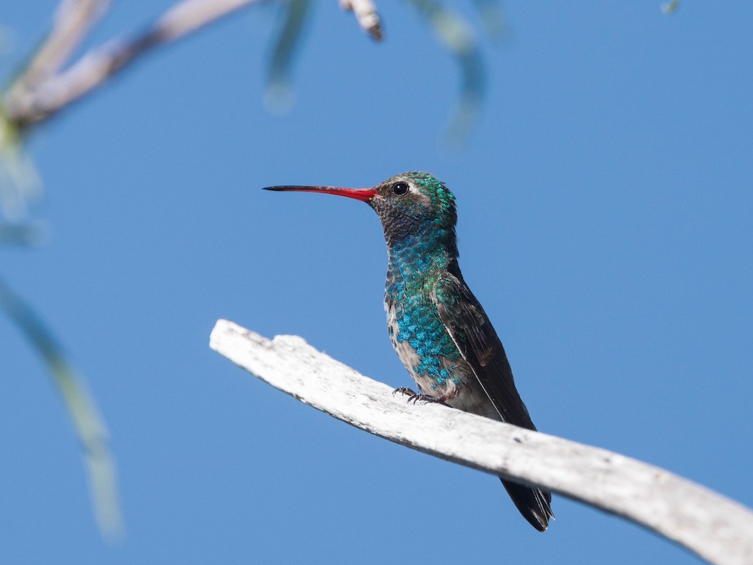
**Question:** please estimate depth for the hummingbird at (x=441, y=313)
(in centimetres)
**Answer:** About 23.7cm

